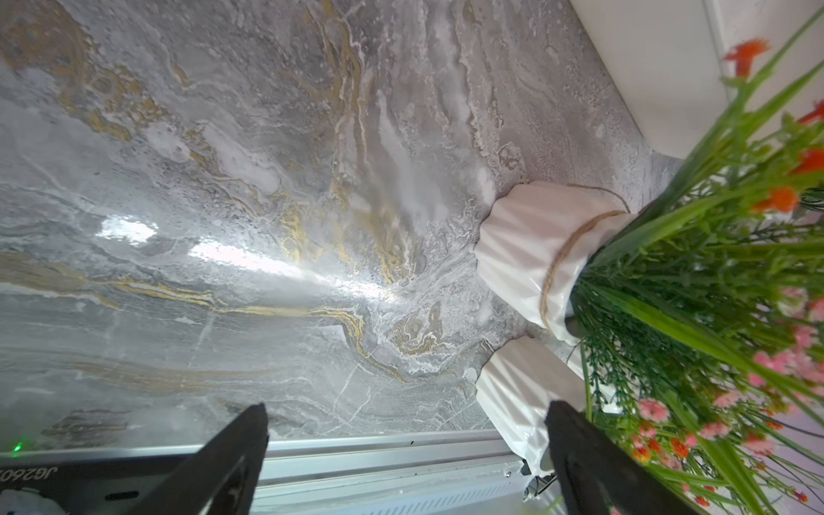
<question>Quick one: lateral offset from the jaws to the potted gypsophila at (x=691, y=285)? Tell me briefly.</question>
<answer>Close to 111 millimeters to the right.</answer>
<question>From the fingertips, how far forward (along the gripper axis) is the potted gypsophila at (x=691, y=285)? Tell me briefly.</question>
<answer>That'd be 33 millimeters.</answer>
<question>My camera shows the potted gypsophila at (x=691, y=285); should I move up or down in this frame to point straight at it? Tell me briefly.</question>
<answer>Up, in its own frame.</answer>
